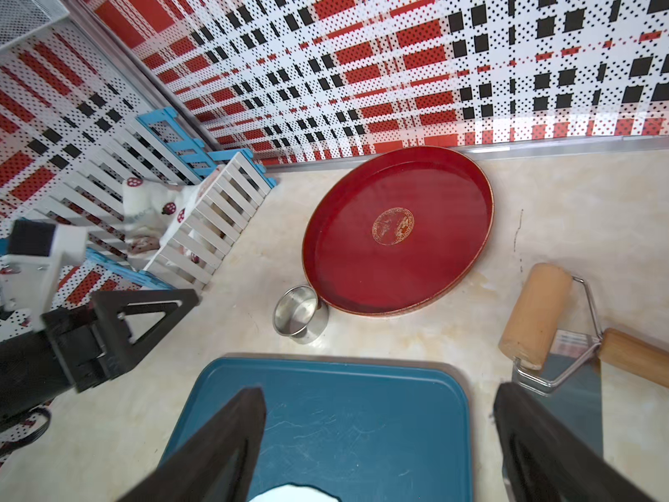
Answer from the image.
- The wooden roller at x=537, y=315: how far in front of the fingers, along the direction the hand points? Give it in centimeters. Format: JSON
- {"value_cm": 15}
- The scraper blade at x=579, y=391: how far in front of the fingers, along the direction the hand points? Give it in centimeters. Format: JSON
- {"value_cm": 11}
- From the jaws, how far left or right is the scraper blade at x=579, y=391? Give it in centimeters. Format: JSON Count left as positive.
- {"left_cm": -19}
